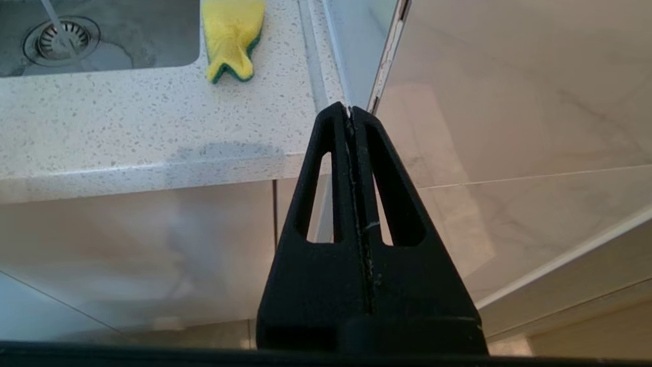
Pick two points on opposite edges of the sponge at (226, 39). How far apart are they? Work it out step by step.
Physical size ≈ 4.8 cm
Edge pixels: (205, 39), (258, 39)
Size in the image = 258 − 205 = 53 px
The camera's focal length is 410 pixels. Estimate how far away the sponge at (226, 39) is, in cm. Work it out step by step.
Distance = focal length × physical size ÷ size in the image = 410 × 4.8 ÷ 53 = 37.1 cm
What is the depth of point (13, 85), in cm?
34.8
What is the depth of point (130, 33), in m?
0.685
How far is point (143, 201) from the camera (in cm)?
36.9
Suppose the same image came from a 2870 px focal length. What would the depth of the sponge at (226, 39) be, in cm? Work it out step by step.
Distance = focal length × physical size ÷ size in the image = 2870 × 4.8 ÷ 53 = 259.9 cm
